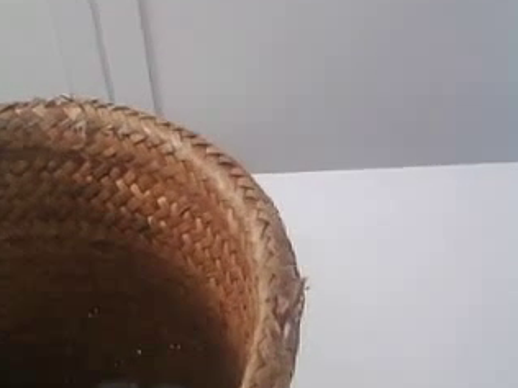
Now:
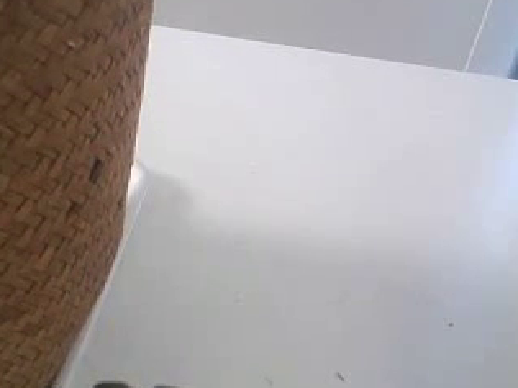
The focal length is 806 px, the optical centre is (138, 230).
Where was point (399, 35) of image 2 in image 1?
[484, 57]
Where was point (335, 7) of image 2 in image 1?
[409, 45]
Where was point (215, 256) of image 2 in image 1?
out of view
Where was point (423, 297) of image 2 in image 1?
out of view
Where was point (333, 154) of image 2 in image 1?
[451, 330]
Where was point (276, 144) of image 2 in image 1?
[389, 328]
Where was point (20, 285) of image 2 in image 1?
out of view
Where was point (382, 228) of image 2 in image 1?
out of view
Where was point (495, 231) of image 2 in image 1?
out of view
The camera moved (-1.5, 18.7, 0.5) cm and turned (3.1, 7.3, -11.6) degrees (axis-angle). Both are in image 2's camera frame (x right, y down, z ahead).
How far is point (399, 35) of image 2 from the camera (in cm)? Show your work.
Same point in image 1: (484, 57)
Lens distortion: small
Without the rotation = (484, 57) rotated by (-3.1, -7.3, 11.6) degrees = (388, 168)
Parallax in y = 168 - 35 = 133 px
Pixels from centre = 168 - 230 = -62 px
Depth = (focal length * move down - pixels from centre * move ahead) / parallax = (806 * 18.7 - (-62) * 0.5) / 133 = (15072.2 - (-31)) / 133 = 15103.2 / 133 = 113.6 cm
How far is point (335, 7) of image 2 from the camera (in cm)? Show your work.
Same point in image 1: (409, 45)
Lens distortion: small
Without the rotation = (409, 45) rotated by (-3.1, -7.3, 11.6) degrees = (323, 141)
Parallax in y = 141 - 7 = 134 px
Pixels from centre = 141 - 230 = -89 px
Depth = (focal length * move down - pixels from centre * move ahead) / parallax = (806 * 18.7 - (-89) * 0.5) / 134 = (15072.2 - (-44.5)) / 134 = 15116.7 / 134 = 112.8 cm
